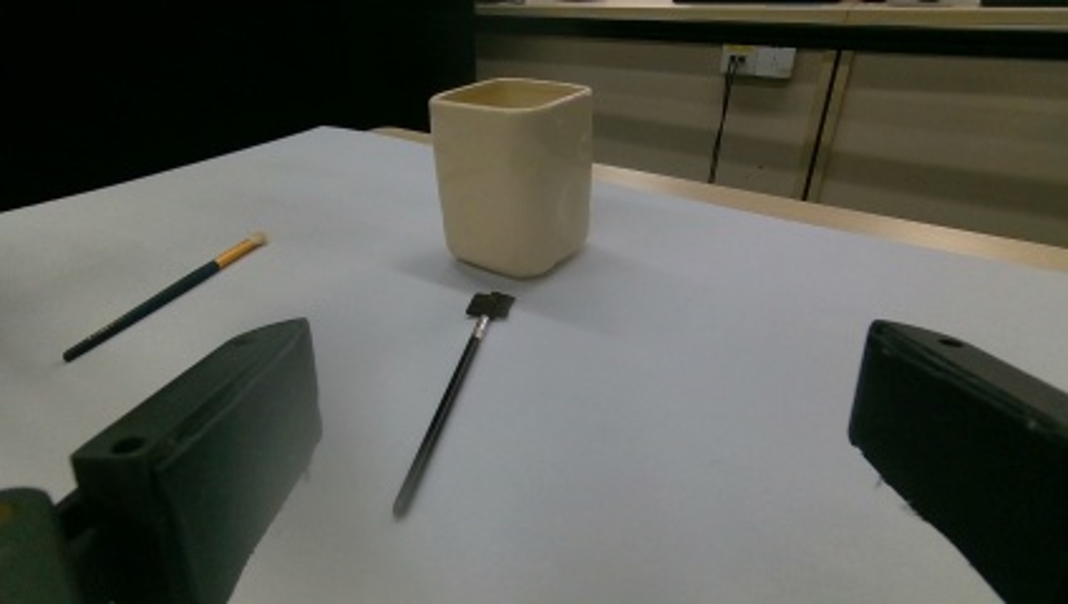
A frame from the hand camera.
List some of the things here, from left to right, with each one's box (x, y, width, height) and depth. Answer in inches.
paintbrush: [63, 232, 204, 130], 16.5 in
beige ceramic cup: [431, 78, 161, 199], 12.2 in
white power outlet: [720, 45, 76, 33], 53.1 in

